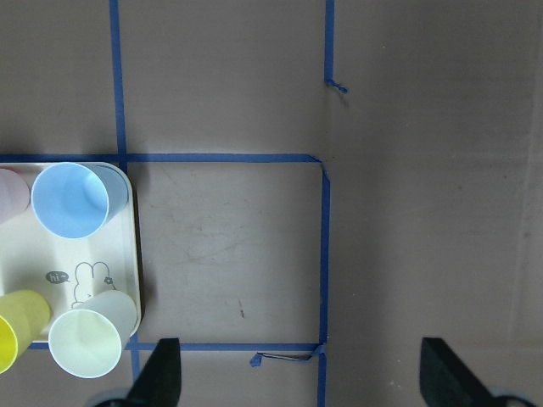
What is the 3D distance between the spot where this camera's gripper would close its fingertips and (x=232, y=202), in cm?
32.3

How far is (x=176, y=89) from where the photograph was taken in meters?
0.450

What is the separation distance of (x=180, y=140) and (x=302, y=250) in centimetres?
19.6

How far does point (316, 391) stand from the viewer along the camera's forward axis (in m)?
0.511

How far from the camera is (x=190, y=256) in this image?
0.482m

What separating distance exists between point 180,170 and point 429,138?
0.295m

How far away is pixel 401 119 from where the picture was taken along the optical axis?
1.494ft

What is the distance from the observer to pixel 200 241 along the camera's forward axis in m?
0.479

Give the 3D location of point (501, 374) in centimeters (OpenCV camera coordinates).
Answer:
(29.4, 21.9, 50.7)

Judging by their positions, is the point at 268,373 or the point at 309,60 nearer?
the point at 309,60

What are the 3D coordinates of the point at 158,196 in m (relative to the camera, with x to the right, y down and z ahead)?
(-0.138, -0.011, 0.471)

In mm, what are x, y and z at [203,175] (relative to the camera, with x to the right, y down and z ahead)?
(-83, -36, 466)

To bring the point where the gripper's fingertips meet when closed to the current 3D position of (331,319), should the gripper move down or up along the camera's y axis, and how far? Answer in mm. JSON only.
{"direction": "down", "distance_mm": 86}

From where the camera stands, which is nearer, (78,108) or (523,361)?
(78,108)

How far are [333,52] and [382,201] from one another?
182 mm

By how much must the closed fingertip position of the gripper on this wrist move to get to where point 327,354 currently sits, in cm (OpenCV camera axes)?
(5.6, 13.4, 34.3)

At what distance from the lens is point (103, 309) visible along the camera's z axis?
16.51 inches

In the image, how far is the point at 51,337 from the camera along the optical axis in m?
0.410

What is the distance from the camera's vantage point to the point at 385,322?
49.6 cm

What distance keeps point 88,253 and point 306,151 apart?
29.3 cm

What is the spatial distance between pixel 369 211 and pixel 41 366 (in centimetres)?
46.2

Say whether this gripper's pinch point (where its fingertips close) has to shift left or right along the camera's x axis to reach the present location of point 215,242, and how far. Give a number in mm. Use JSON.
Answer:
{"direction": "left", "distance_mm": 83}

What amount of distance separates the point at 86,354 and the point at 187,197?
8.25 inches

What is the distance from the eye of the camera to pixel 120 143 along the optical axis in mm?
461

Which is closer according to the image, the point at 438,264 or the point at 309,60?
the point at 309,60
